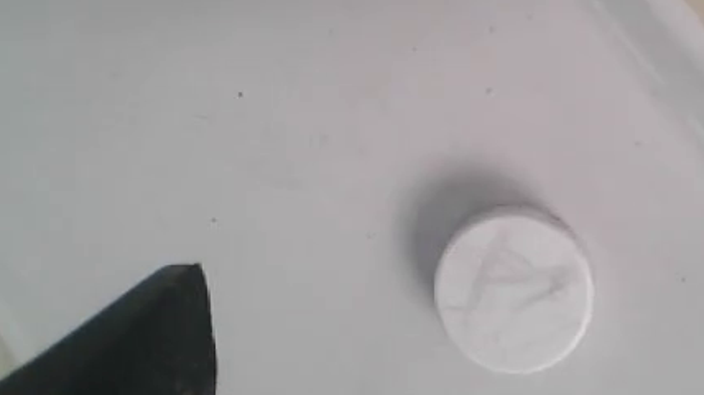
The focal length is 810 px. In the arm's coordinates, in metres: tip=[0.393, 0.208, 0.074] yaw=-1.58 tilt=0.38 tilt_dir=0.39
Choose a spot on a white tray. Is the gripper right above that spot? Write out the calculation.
White tray: pixel (257, 142)
Spot straight below the gripper: (519, 228)
Gap right in the picture ≈ -0.071 m
Gap up in the picture ≈ 0.019 m
Picture right, in the arm's axes = (cos(yaw), sin(yaw)) = (cos(-1.58), sin(-1.58)) = (-0.009, -1.000)
Picture up, in the arm's axes = (-sin(yaw), cos(yaw)) = (1.000, -0.009)
Move = gap right × picture right + gap up × picture up = -0.071 × (-0.009, -1.000) + 0.019 × (1.000, -0.009) = (0.020, 0.071) m
Goal = tip + move = (0.393, 0.208) + (0.020, 0.071) = (0.413, 0.279) m
Distance to move = √(0.020² + 0.071²) = 0.074 m
Lined up (within 0.02 m)? 0.074 ≥ 0.02, so no
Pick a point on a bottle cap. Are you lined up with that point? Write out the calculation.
Bottle cap: pixel (512, 288)
Spot straight below the gripper: (519, 228)
Gap right in the picture ≈ -0.001 m
Gap up in the picture ≈ -0.015 m
Picture right, in the arm's axes = (cos(yaw), sin(yaw)) = (cos(-1.58), sin(-1.58)) = (-0.009, -1.000)
Picture up, in the arm's axes = (-sin(yaw), cos(yaw)) = (1.000, -0.009)
Move = gap right × picture right + gap up × picture up = -0.001 × (-0.009, -1.000) + (-0.015) × (1.000, -0.009) = (-0.015, 0.001) m
Goal = tip + move = (0.393, 0.208) + (-0.015, 0.001) = (0.378, 0.209) m
Distance to move = √((-0.015)² + 0.001²) = 0.015 m
Lined up (within 0.02 m)? 0.015 < 0.02, so yes
